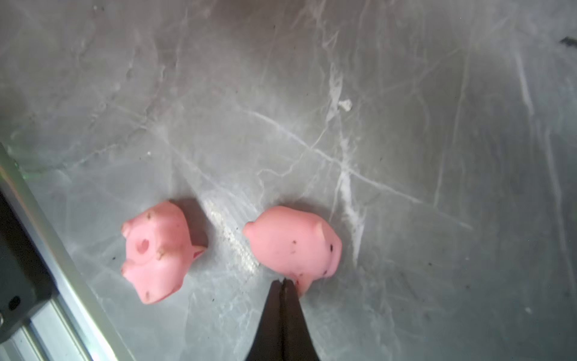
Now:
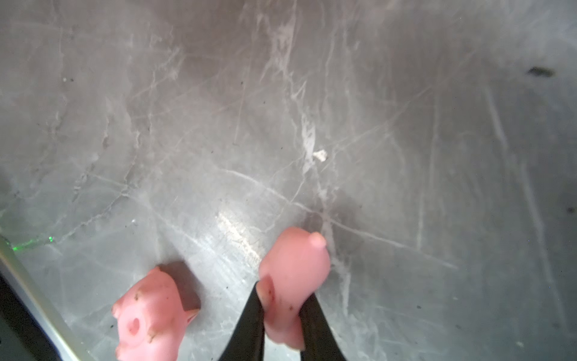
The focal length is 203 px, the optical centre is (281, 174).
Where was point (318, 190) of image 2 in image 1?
[340, 139]
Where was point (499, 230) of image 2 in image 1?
[518, 194]
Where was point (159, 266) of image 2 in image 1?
[169, 200]
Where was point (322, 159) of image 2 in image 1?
[347, 108]
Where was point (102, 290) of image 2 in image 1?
[108, 221]
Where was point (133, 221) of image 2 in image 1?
[148, 154]
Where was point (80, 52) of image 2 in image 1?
out of view
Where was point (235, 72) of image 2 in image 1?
[269, 16]
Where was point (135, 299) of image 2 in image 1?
[147, 217]
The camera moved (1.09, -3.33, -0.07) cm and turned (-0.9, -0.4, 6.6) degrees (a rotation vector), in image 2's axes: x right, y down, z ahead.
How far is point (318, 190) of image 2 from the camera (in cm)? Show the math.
Match in image 1: (340, 139)
Lens distortion: small
Corrected for the turn = (340, 139) rotated by (0.9, 0.4, -6.6) degrees = (337, 129)
Disparity in y = 129 - 190 = -61 px
Pixels from centre = 129 - 174 = -45 px
Depth = (focal length × move down - pixels from centre × move ahead) / disparity = (203 × (-3.33) - (-45) × (-0.07)) / (-61) = (-675.99 - 3.15) / (-61) = -679.14 / (-61) = 11.1 cm
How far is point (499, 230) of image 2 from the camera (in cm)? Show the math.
Match in image 1: (518, 194)
Lens distortion: small
Corrected for the turn = (518, 194) rotated by (0.9, 0.4, -6.6) degrees = (522, 163)
Disparity in y = 163 - 230 = -67 px
Pixels from centre = 163 - 174 = -11 px
Depth = (focal length × move down - pixels from centre × move ahead) / disparity = (203 × (-3.33) - (-11) × (-0.07)) / (-67) = (-675.99 - 0.77) / (-67) = -676.76 / (-67) = 10.1 cm
